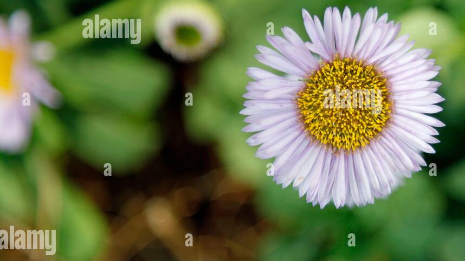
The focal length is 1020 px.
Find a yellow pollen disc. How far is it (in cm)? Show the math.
Location: (344, 103)
Endpoints: (309, 132), (380, 74)
Size in the image = √((380 - 309)² + (132 - 74)²) = 92 px
Actual size ≈ 1.5 cm
Distance from the camera = focal length · actual size / size in the image = 1020 · 1.5 / 92 = 16.6 cm
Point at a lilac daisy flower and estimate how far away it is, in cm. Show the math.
Location: (343, 107)
Endpoints: (270, 173), (412, 45)
Size in the image = √((412 - 270)² + (173 - 45)²) = 191 px
Actual size ≈ 2.9 cm
Distance from the camera = focal length · actual size / size in the image = 1020 · 2.9 / 191 = 15.5 cm
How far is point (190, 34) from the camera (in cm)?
21.6
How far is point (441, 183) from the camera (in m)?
0.25
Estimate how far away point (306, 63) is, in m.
0.15
